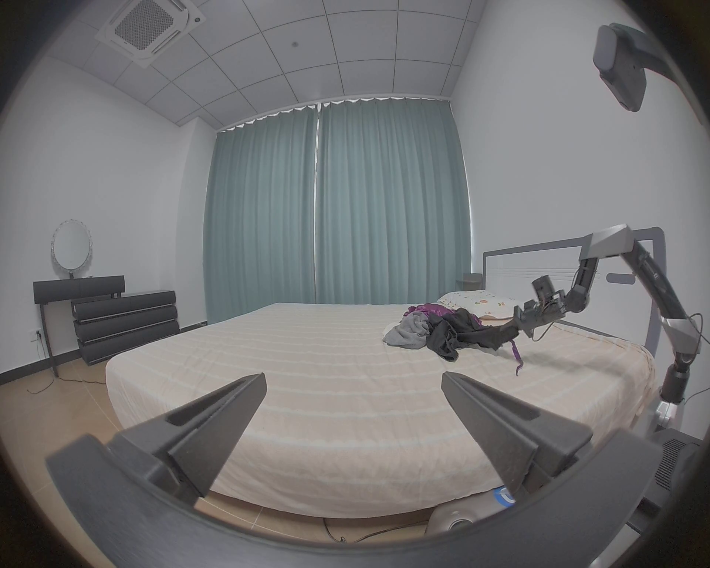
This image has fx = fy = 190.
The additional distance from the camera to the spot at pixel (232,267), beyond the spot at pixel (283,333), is 1.28 metres.
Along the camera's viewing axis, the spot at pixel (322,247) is 2.01 metres out.
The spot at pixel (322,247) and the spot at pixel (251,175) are 1.37 metres apart.
